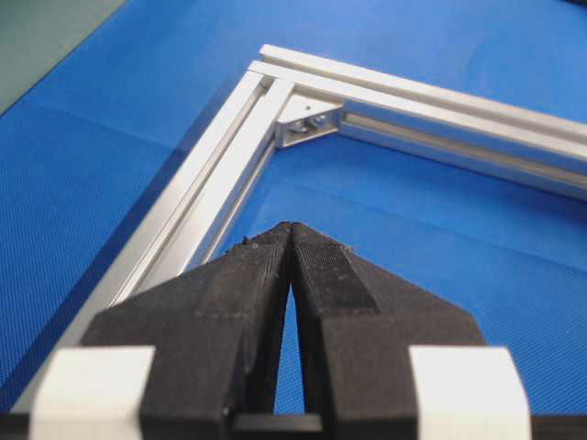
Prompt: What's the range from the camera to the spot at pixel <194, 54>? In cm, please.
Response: 40.3

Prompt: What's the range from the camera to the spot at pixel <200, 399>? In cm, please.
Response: 6.3

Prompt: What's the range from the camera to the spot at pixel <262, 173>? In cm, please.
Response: 32.9

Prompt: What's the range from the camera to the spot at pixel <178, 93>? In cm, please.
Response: 37.5

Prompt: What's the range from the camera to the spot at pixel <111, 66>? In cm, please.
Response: 38.9

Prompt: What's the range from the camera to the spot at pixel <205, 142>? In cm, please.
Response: 30.1

